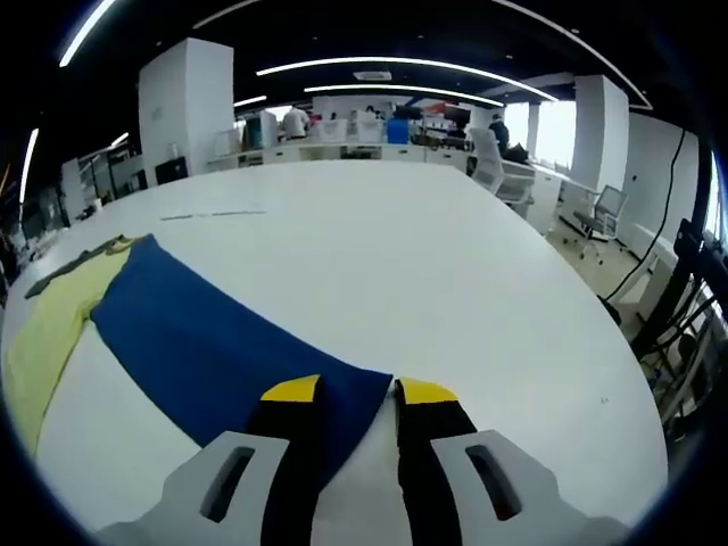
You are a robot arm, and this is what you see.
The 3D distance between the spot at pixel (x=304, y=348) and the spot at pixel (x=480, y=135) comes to 2161 millimeters.
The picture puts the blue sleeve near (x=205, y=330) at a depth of 145 millimeters.
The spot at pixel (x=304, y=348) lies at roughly 138 millimeters from the camera.
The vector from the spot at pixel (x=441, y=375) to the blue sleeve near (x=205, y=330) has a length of 160 millimeters.
